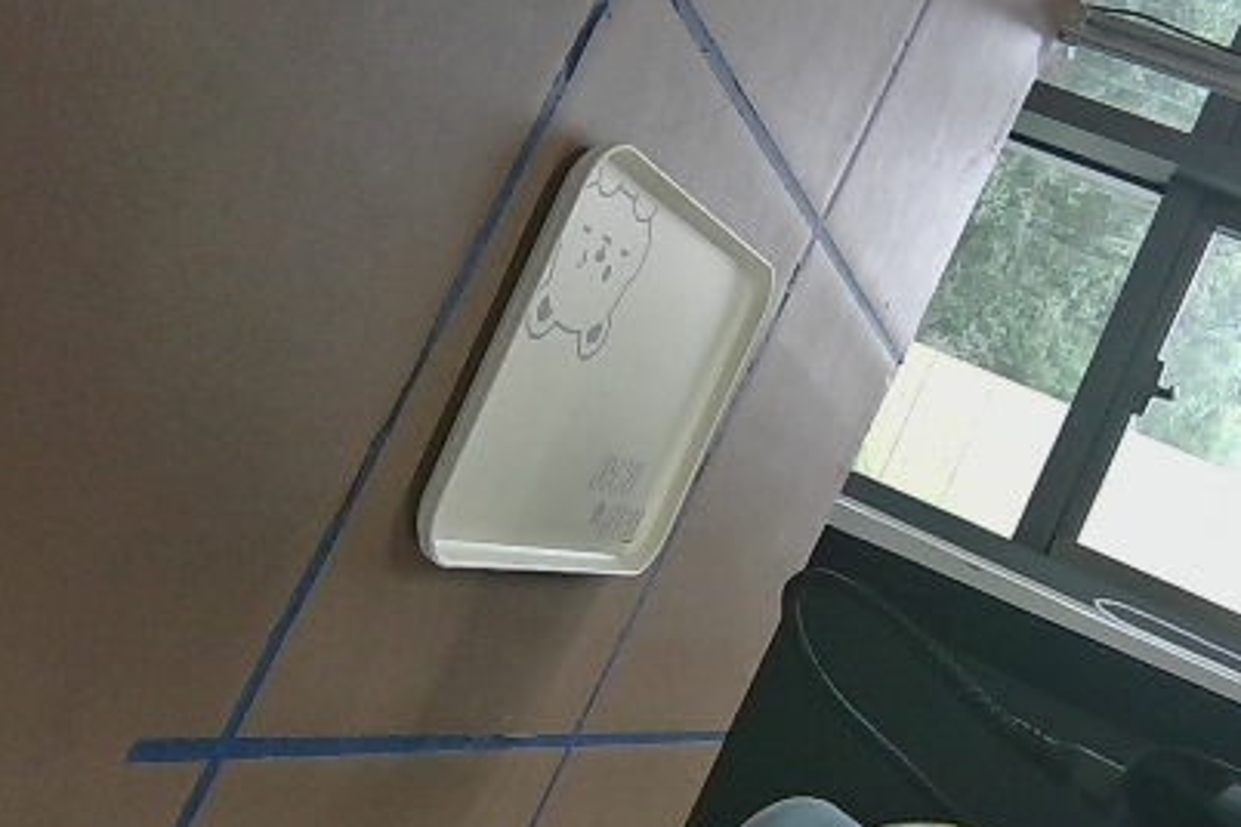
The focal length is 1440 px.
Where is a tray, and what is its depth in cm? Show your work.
Location: (637, 307)
Endpoints: (521, 570), (689, 196)
Size in the image = sqrt((689 - 521)**2 + (570 - 196)**2) = 410 px
Physical size ~ 22.3 cm
Depth = focal length * physical size / size in the image = 1440 * 22.3 / 410 = 78.3 cm
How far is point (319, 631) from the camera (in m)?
0.627
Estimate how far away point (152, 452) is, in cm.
48.6
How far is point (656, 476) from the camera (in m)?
0.923
